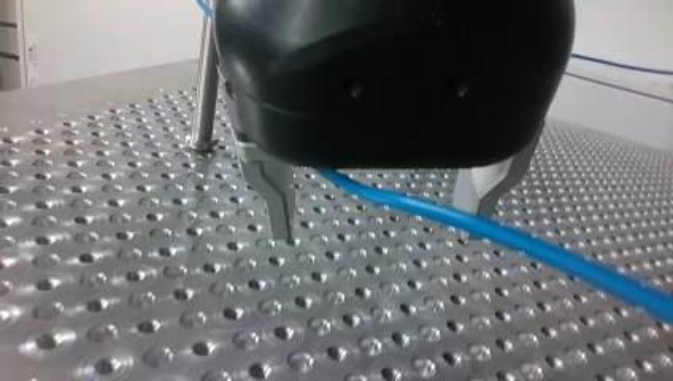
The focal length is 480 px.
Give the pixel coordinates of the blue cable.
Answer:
(508, 238)

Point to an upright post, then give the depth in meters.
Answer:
[207, 96], 0.285 meters

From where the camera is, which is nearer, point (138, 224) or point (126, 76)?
point (138, 224)

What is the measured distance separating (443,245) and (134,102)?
0.24 metres

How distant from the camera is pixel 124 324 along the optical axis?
0.16 metres

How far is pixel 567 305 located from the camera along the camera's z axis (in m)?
0.24

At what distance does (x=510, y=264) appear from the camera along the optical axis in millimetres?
257

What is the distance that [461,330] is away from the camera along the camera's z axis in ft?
0.65

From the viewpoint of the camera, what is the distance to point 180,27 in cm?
126.9

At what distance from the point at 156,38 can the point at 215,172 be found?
119.0 cm

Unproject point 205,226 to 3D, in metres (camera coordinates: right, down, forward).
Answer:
(-0.063, 0.009, 0.223)

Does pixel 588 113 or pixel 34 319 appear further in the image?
pixel 588 113

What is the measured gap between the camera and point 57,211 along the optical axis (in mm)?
205

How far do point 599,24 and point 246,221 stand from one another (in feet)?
3.77

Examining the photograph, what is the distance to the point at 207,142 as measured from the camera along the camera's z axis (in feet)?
0.98

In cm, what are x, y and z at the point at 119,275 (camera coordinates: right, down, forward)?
(-8.2, 2.6, 17.9)

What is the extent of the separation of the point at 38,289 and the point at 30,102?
19.2cm

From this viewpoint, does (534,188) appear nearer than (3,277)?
No

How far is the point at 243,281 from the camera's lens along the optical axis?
0.631ft
